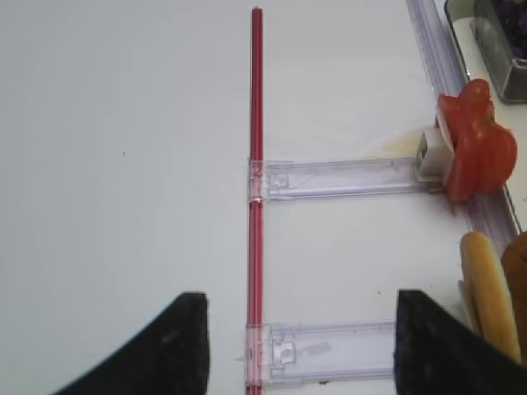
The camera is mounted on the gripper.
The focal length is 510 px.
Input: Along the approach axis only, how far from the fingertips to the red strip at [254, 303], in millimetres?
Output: 203 mm
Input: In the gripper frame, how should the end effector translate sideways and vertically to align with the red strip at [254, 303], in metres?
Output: Left 0.030 m, then down 0.120 m
